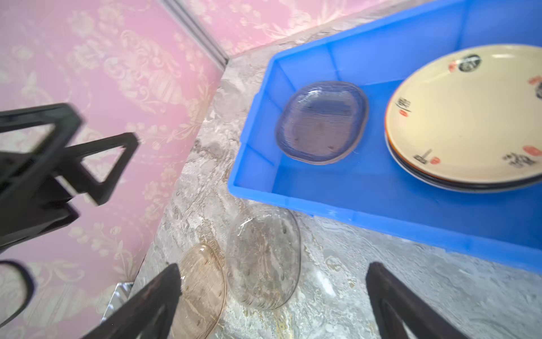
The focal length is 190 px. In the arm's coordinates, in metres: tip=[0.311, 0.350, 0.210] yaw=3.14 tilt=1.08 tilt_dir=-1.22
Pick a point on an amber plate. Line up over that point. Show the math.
Amber plate: at (202, 287)
Spot straight below the gripper: (356, 279)
Gap right in the picture ≈ -0.277 m
Gap up in the picture ≈ -0.013 m
Picture right, in the arm's axes = (cos(yaw), sin(yaw)) = (cos(3.14), sin(3.14)) = (-1.000, 0.002)
Picture up, in the arm's axes = (-sin(yaw), cos(yaw)) = (-0.002, -1.000)
Move = gap right × picture right + gap up × picture up = -0.277 × (-1.000, 0.002) + (-0.013) × (-0.002, -1.000) = (0.277, 0.012) m
New position = tip + move = (0.311, 0.350) + (0.277, 0.012) = (0.588, 0.362) m
Length of the move = √(0.277² + 0.012²) = 0.277 m
Lined up before the move (within 0.02 m)? 0.277 ≥ 0.02, so no
